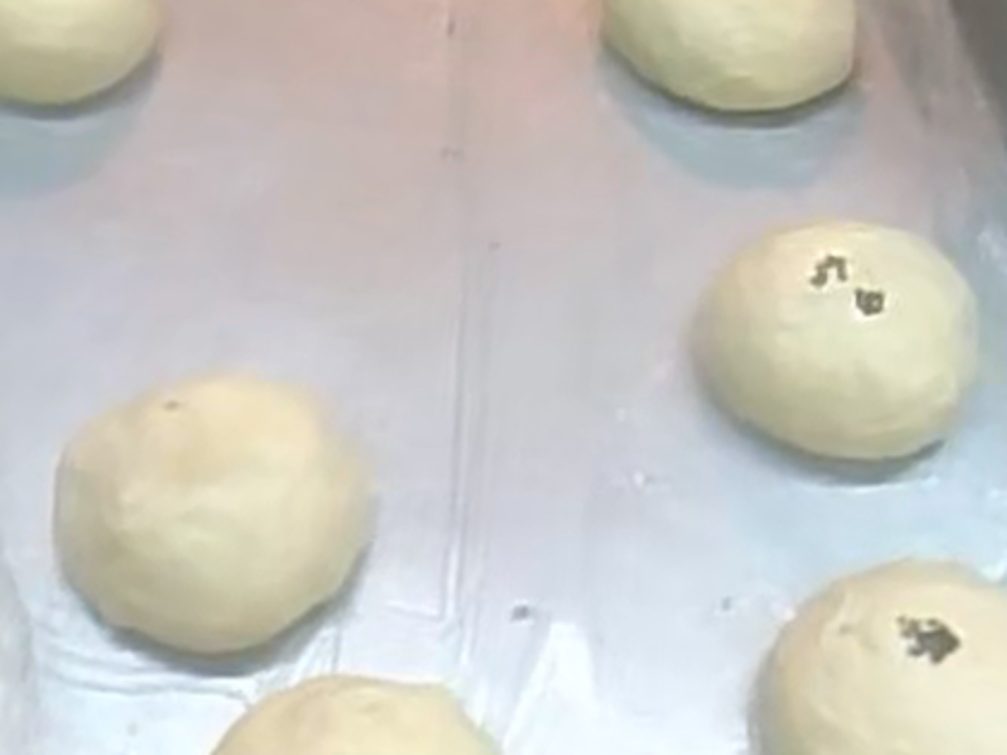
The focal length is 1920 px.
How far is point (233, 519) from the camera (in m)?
0.517
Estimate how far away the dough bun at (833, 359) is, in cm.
59.8
